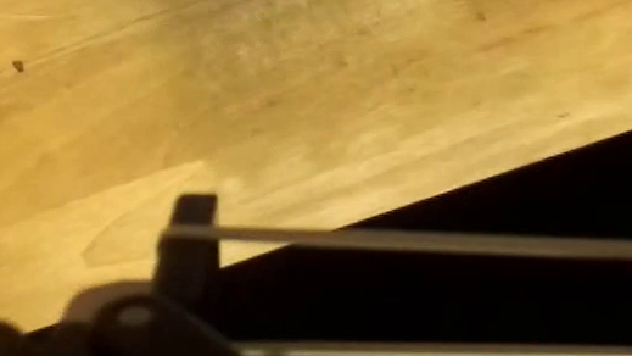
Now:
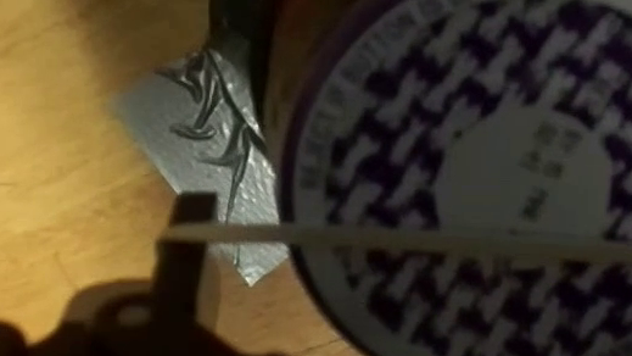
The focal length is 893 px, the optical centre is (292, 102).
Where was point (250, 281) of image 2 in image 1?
out of view
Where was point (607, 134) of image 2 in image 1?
out of view
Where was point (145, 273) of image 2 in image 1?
out of view
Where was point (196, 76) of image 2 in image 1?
out of view
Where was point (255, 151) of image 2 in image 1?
out of view
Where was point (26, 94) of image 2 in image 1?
out of view
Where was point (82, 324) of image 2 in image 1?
on the gripper
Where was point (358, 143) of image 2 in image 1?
out of view
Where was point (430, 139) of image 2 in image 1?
out of view
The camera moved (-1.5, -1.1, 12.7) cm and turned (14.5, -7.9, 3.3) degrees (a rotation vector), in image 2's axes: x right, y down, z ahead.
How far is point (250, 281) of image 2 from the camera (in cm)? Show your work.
Same point in image 1: out of view, so can't triangulate
Estimated depth ≈ 27.5 cm
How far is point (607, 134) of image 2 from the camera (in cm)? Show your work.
Same point in image 1: out of view, so can't triangulate
Estimated depth ≈ 11.8 cm
